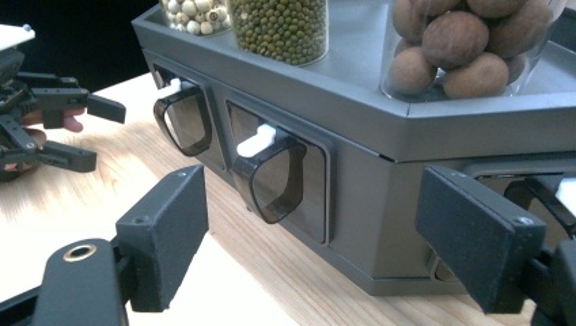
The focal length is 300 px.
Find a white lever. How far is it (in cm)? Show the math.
Location: (261, 140)
Endpoints: (241, 155), (273, 128)
Apparent size = sqrt((273 - 241)^2 + (155 - 128)^2) = 42 px
Actual size ≈ 2.2 cm
Depth = focal length * actual size / apparent size = 300 * 2.2 / 42 = 15.7 cm
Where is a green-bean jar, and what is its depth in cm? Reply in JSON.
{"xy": [279, 26], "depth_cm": 17.0}
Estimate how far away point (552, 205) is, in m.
0.107
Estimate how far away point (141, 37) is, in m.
0.248
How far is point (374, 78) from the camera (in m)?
0.165
